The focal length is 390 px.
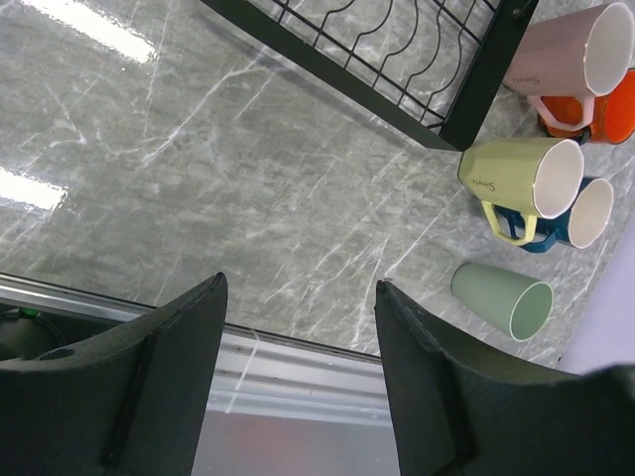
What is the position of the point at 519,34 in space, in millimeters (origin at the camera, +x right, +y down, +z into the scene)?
(203, -206, 383)

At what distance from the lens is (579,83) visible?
38.3 centimetres

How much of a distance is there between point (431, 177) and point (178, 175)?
28.9 cm

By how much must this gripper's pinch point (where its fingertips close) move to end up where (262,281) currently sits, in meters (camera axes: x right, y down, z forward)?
(-0.050, 0.024, 0.253)

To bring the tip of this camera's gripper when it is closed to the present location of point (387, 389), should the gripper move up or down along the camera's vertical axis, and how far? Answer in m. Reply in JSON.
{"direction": "down", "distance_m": 0.032}

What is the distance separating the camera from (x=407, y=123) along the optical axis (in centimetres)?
36.0

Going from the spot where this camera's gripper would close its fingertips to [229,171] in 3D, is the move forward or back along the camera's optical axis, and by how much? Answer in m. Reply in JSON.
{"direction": "forward", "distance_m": 0.206}

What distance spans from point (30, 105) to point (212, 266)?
18.9cm

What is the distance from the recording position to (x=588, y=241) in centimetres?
46.4

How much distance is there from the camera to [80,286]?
32.6cm

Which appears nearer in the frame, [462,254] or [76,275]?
[76,275]

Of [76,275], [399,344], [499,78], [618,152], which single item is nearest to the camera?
[399,344]

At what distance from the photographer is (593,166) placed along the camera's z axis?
0.617m

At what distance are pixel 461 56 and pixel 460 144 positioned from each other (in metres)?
0.117

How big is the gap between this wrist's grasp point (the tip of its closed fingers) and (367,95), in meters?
0.238

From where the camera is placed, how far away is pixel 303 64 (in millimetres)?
332

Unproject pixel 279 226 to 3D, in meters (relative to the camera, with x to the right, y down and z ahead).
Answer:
(-0.037, -0.014, 0.394)

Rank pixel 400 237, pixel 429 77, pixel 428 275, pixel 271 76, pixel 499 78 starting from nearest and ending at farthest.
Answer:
pixel 271 76, pixel 499 78, pixel 429 77, pixel 400 237, pixel 428 275

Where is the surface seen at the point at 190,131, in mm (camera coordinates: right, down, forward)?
(-108, -93, 330)

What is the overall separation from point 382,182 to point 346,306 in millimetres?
151

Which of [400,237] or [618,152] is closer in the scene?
[400,237]

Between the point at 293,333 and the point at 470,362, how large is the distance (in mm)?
379

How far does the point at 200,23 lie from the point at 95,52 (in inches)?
3.28

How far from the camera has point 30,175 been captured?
288 mm

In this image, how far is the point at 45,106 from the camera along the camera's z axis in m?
0.281

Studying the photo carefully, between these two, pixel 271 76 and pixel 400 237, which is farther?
pixel 400 237

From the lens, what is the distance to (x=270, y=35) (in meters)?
0.299
